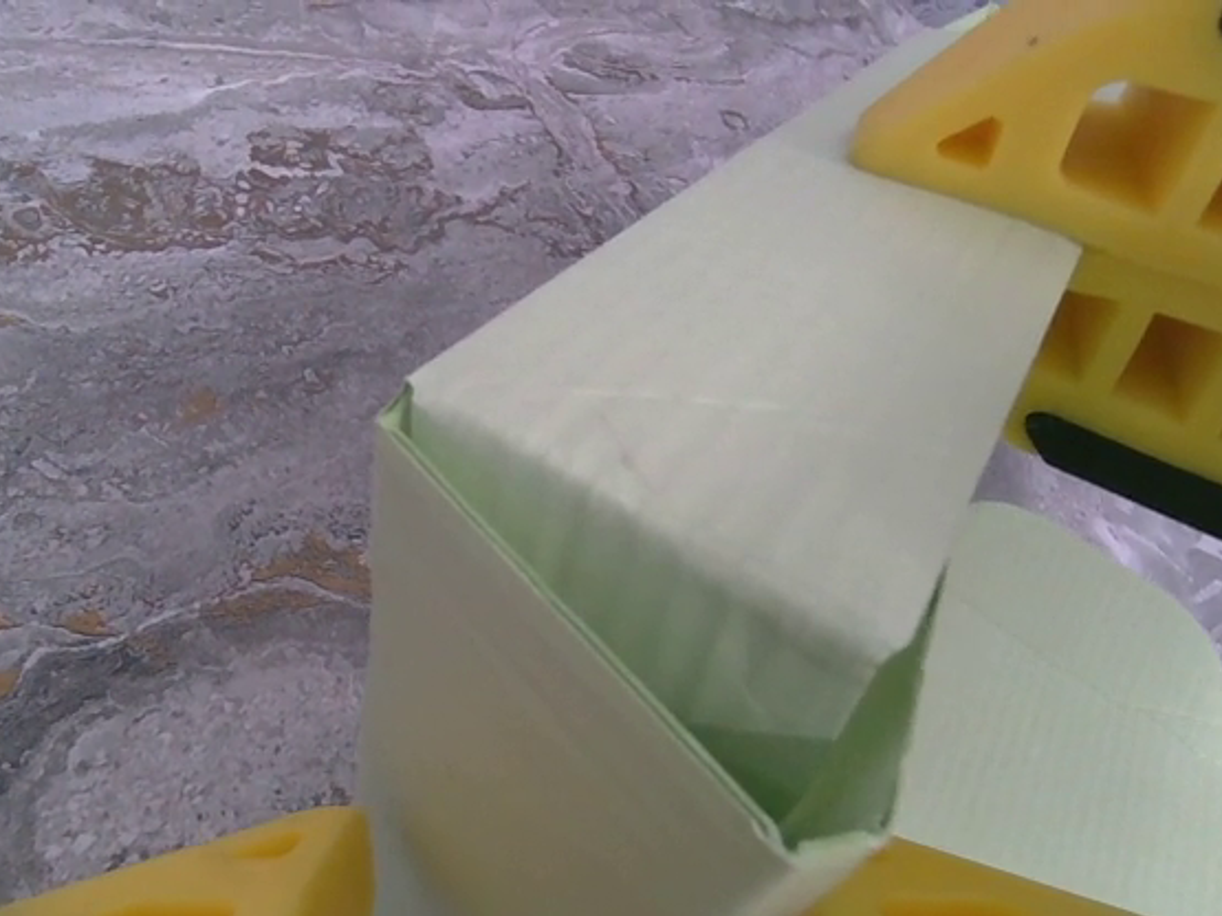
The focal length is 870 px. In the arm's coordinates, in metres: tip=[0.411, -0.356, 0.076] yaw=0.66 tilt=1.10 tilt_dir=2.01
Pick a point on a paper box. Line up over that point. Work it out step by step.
Paper box: at (710, 439)
Going straight down, the gripper lands at: (555, 854)
Offset right in the image ≈ -0.009 m, after correcting for the viewing angle (in raw pixels, the point is right of the landing spot)
Offset up in the image ≈ 0.016 m
Image right, in the arm's axes = (cos(yaw), sin(yaw)) = (cos(0.66), sin(0.66)) = (0.790, 0.613)
Image up, in the arm's axes = (-sin(yaw), cos(yaw)) = (-0.613, 0.790)
Move = offset right × image right + offset up × image up = -0.009 × (0.790, 0.613) + 0.016 × (-0.613, 0.790) = (-0.017, 0.007) m
Goal = tip + move = (0.411, -0.356) + (-0.017, 0.007) = (0.394, -0.349) m
Length of the move = √((-0.017)² + 0.007²) = 0.018 m
Lined up already (within 0.02 m)? 0.018 < 0.02, so yes
